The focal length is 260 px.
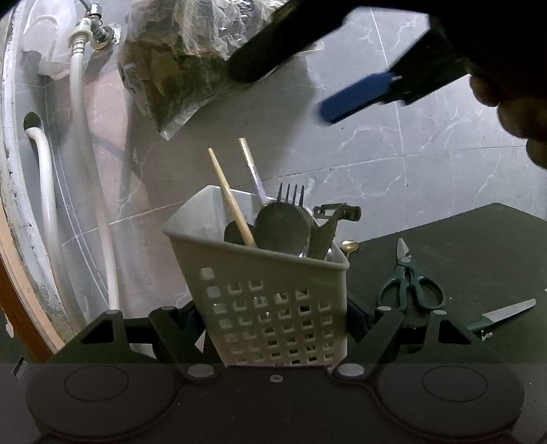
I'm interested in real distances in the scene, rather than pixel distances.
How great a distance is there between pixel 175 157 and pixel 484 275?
0.485 metres

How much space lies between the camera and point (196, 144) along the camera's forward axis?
356mm

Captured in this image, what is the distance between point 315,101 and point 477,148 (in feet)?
1.311

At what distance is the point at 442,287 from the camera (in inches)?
10.60

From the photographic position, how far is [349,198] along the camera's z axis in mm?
416

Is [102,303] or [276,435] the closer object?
[276,435]

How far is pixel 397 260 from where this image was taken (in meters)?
0.348

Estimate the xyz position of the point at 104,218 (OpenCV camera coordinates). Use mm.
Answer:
(-262, -21, 325)

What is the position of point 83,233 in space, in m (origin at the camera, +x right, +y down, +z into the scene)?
(-0.351, 0.001, 0.368)

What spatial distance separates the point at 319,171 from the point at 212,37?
26.3 centimetres

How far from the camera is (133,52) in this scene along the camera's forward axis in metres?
0.163

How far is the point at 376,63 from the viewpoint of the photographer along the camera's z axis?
1.126 ft

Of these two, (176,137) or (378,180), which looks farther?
(378,180)

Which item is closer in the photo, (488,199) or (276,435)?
(276,435)

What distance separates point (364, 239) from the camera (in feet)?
1.455

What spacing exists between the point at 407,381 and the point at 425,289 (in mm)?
279

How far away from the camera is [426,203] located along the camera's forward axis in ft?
1.442
